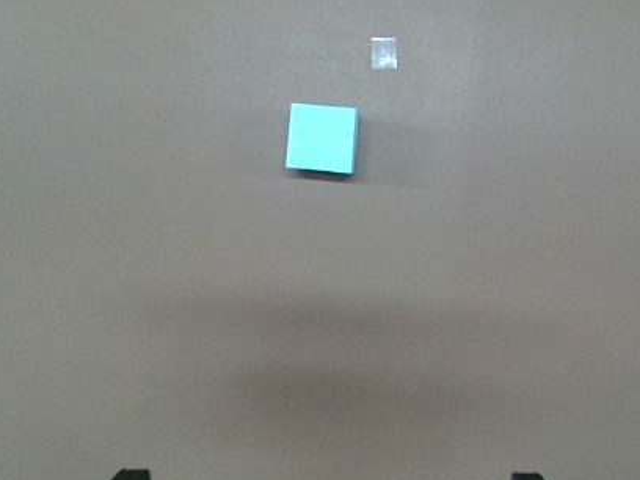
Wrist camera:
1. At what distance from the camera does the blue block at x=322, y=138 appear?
568 mm
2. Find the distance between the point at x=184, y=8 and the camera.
614 mm
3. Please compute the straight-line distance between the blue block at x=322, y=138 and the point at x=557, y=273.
278 mm
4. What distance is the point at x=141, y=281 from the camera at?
656 mm
